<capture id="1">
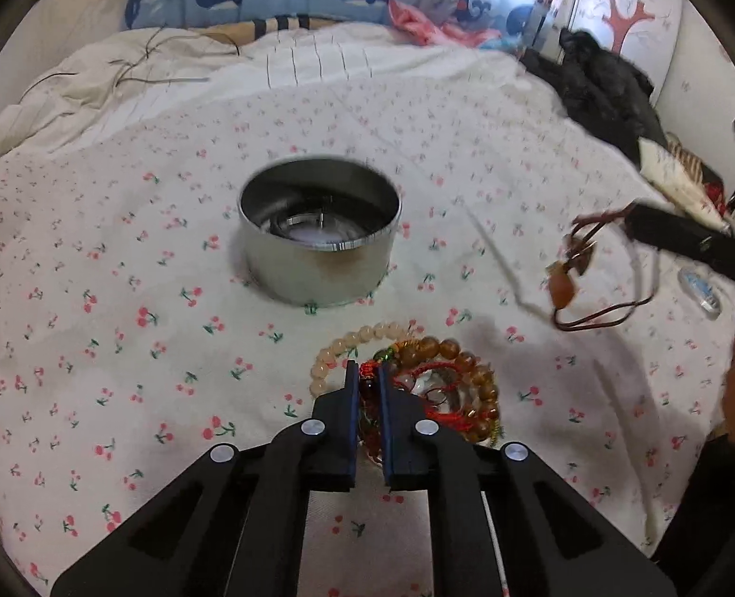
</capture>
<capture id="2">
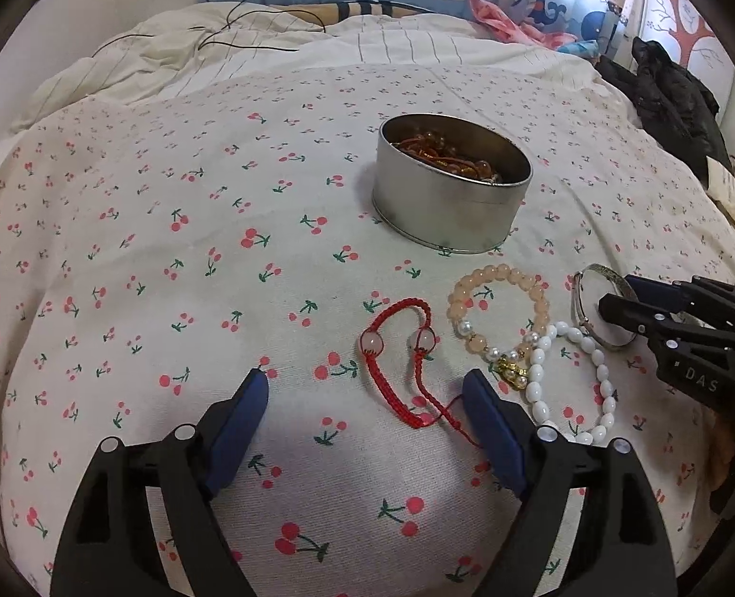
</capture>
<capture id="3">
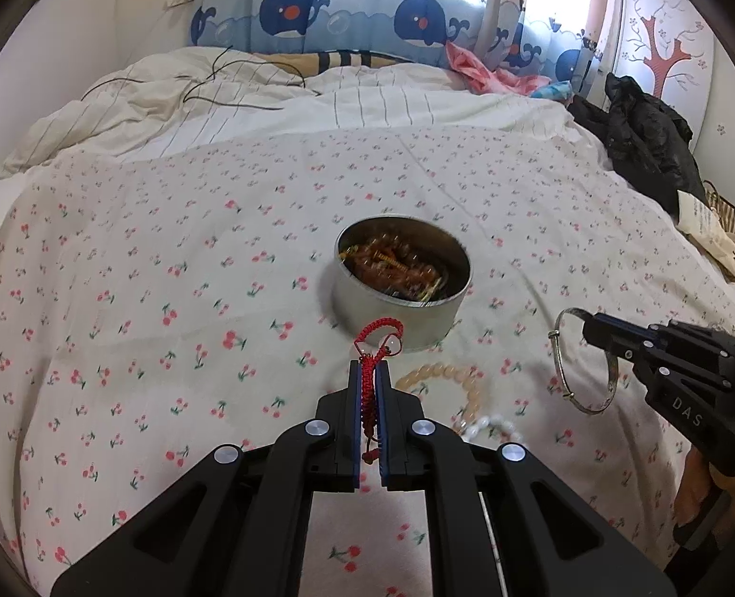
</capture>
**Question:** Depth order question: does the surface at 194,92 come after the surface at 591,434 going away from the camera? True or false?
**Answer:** true

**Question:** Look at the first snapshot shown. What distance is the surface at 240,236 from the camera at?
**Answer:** Along the camera's viewing axis, the surface at 240,236 is 193 mm out.

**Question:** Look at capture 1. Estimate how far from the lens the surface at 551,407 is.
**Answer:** The camera sees the surface at 551,407 at a depth of 137 mm.

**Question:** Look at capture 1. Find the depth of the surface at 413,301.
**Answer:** The camera's distance to the surface at 413,301 comes out to 184 mm.

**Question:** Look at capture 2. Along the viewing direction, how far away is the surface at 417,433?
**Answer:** The distance from the camera to the surface at 417,433 is 100 mm.

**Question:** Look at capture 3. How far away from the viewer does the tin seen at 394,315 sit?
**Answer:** The z-distance from the camera to the tin seen at 394,315 is 174 mm.

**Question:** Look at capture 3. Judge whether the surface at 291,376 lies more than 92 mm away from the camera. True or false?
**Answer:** true

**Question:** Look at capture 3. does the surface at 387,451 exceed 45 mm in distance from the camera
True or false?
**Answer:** true

